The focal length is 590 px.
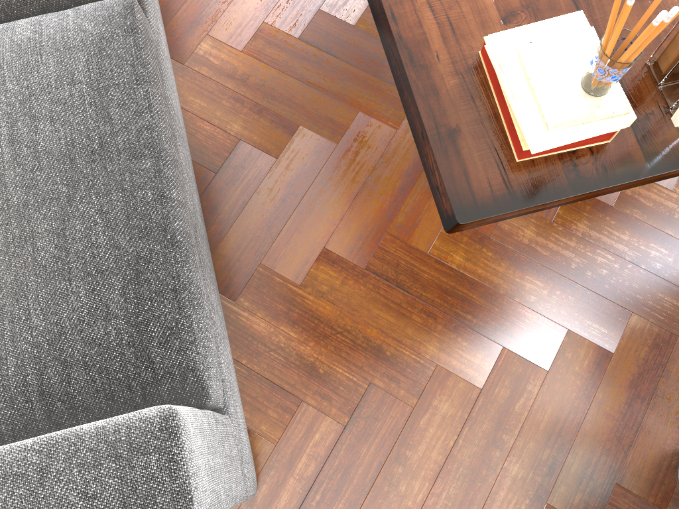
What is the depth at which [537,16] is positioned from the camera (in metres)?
1.03

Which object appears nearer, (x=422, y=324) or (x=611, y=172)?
(x=611, y=172)

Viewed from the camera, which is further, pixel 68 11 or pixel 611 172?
pixel 68 11

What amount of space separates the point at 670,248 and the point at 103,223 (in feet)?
5.03

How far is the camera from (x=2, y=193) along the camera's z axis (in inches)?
52.9

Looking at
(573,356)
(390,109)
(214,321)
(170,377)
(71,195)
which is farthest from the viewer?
(390,109)

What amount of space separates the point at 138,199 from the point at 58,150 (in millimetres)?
226

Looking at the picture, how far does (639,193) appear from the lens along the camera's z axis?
1.75 meters

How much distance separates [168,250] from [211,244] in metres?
0.39

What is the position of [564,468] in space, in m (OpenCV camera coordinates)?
(0.58, 0.52, 1.52)

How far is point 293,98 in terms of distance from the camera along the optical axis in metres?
1.85

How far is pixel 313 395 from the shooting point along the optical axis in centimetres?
158

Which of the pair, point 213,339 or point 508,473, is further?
point 508,473

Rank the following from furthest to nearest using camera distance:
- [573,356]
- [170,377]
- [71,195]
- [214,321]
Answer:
1. [573,356]
2. [214,321]
3. [71,195]
4. [170,377]

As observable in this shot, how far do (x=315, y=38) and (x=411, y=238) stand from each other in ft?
2.47

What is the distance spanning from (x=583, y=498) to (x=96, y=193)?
141 centimetres

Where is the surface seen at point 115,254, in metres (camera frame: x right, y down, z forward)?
(-0.50, -0.03, 1.30)

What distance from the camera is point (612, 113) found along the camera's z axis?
35.0 inches

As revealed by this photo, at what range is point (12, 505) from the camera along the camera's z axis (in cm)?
90

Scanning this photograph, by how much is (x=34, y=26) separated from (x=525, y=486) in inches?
67.8

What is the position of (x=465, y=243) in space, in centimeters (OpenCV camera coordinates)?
(37, -7, 171)

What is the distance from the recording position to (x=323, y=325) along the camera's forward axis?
1.64 m

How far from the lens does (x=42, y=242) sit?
130 cm
